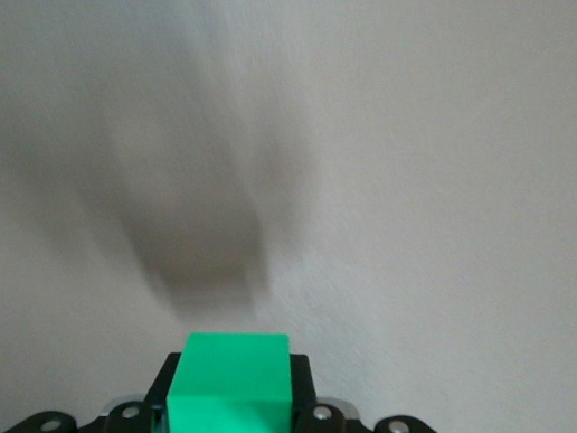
[request] the depth at the surface at (491, 247)? Answer in centimeters.
[reply] 20 cm.
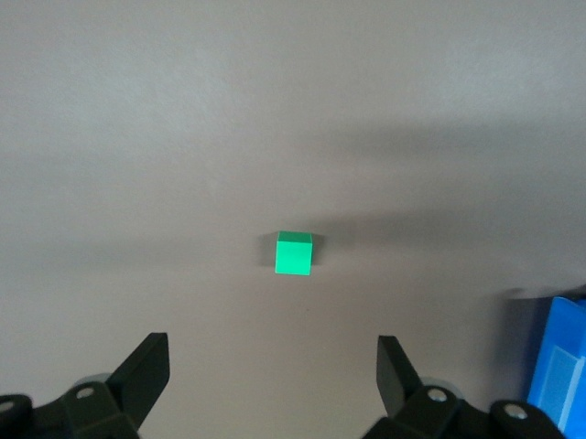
[request] the depth at the surface at (382, 73)? Answer in centimeters.
[reply] 34 cm.
